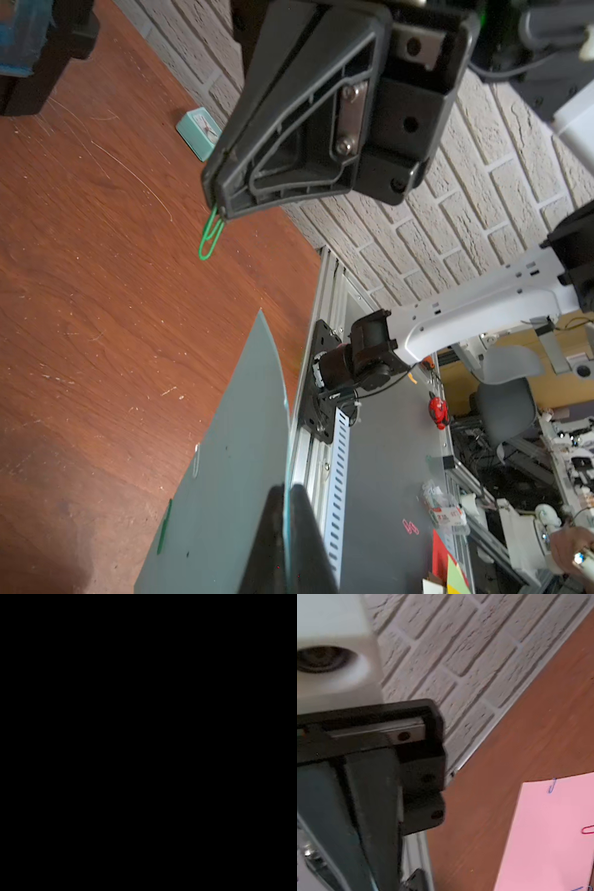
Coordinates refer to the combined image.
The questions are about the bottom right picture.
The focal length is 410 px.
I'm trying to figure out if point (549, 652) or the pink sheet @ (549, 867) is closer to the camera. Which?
the pink sheet @ (549, 867)

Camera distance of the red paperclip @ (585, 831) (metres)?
0.422 metres

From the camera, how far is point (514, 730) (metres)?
0.654 metres

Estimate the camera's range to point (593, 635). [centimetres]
60.3 centimetres

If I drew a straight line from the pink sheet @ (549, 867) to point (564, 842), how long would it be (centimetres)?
3.1 centimetres

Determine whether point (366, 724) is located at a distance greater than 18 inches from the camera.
no

